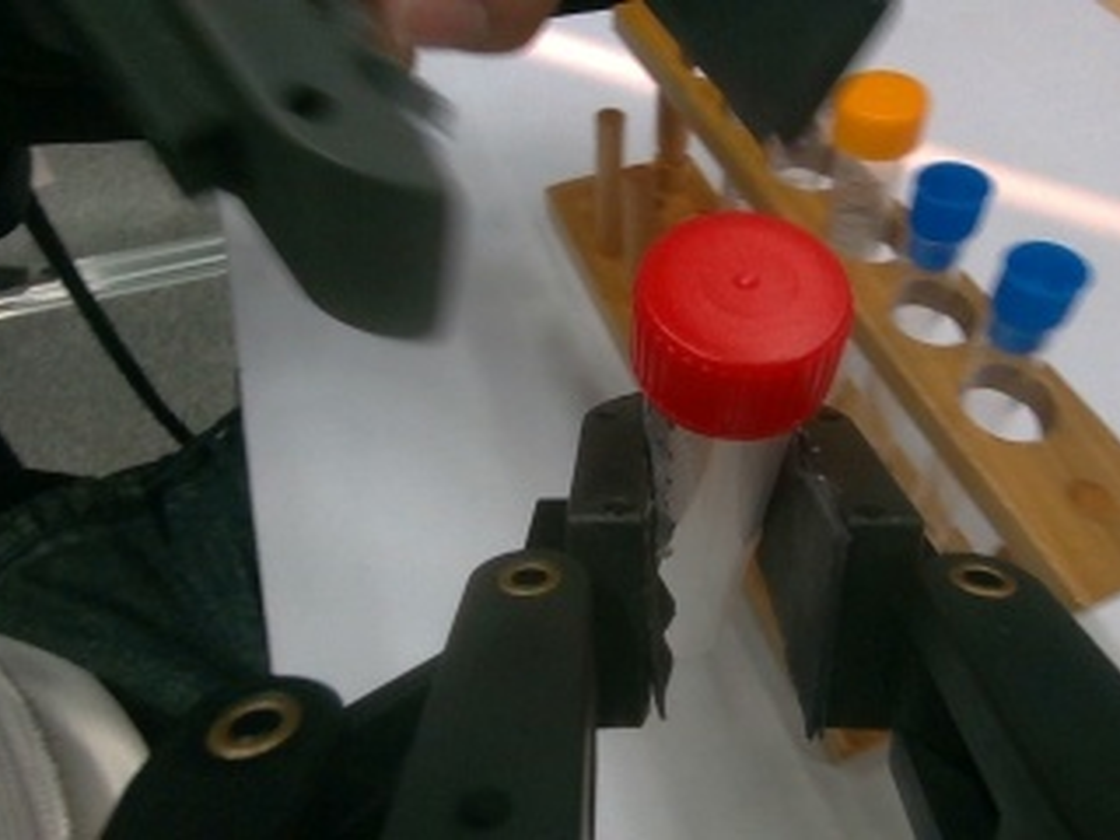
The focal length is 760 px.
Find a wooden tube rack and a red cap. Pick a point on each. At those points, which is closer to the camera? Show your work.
Wooden tube rack: pixel (1083, 516), depth ~ 15.6 cm
Red cap: pixel (743, 323), depth ~ 5.8 cm
Compare the depths: 5.8 < 15.6
Closer to the camera: red cap
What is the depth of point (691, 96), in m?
0.24
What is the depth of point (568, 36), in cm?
41.7
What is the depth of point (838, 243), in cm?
20.1
